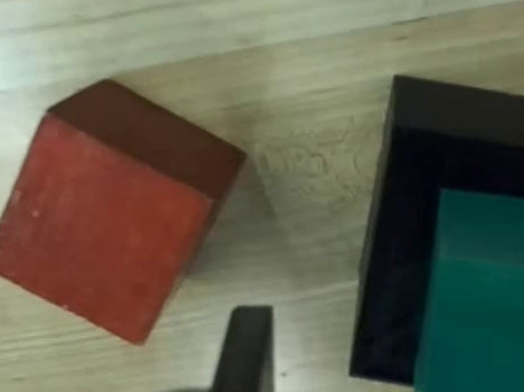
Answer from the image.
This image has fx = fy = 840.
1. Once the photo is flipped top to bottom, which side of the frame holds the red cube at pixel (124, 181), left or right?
left
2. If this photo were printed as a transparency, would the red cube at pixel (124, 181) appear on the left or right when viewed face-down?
right
